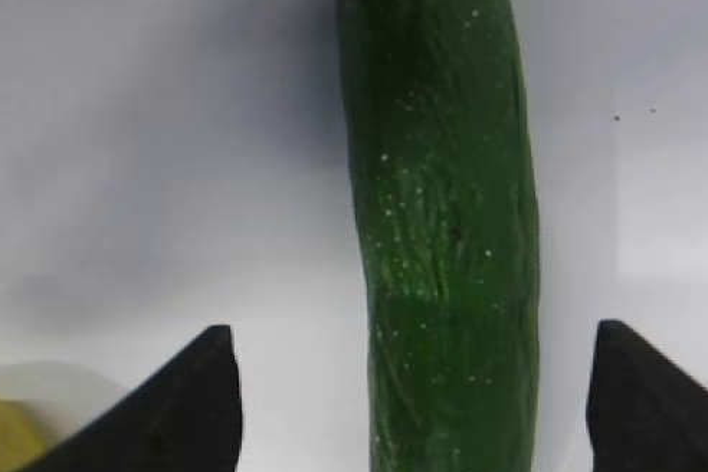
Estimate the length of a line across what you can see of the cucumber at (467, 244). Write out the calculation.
Physical size ≈ 4.2 cm
Edge pixels: (362, 253), (539, 239)
Size in pixels = √((539 − 362)² + (253 − 239)²) = 178 px
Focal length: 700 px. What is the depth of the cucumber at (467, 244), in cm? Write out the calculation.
Distance = focal length × physical size ÷ size in pixels = 700 × 4.2 ÷ 178 = 16.5 cm
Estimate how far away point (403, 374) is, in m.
0.158
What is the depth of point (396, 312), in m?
0.159
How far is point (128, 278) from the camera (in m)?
0.191
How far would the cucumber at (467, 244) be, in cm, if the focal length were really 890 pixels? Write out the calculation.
Distance = focal length × physical size ÷ size in pixels = 890 × 4.2 ÷ 178 = 21.0 cm
